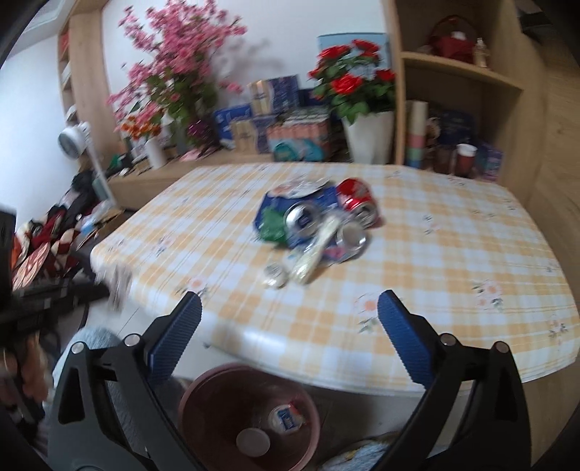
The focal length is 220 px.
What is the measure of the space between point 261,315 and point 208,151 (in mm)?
1073

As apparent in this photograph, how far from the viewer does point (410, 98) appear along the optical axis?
69.5 cm

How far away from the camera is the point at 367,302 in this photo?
0.896 ft

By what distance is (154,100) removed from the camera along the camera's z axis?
0.816m

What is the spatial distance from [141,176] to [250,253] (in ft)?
3.924

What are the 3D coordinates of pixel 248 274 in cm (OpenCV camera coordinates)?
(-6.6, 6.7, 34.3)

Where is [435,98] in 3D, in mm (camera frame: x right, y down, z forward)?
(590, -544, 643)

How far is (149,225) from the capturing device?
52.3 cm

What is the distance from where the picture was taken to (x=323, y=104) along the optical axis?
2.588 feet

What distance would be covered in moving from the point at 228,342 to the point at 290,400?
0.383 meters

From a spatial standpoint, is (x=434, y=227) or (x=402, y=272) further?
(x=434, y=227)

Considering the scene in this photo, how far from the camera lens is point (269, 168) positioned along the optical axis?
69.9 cm

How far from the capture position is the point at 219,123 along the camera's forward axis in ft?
3.377

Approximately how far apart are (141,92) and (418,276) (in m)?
1.331

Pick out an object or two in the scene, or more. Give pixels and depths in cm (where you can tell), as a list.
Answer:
- small tub (288, 419): 42.2 cm
- round lid (253, 441)

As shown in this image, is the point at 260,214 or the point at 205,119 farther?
the point at 205,119

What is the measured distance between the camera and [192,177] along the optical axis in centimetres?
76.4

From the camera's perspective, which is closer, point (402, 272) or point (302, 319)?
point (302, 319)
